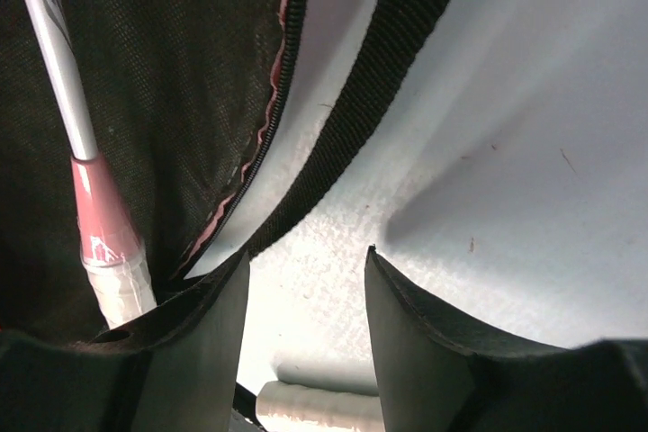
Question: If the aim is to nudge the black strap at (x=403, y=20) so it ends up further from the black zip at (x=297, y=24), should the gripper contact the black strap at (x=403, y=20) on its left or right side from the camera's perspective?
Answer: left

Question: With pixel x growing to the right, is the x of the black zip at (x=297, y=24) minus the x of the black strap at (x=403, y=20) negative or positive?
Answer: negative

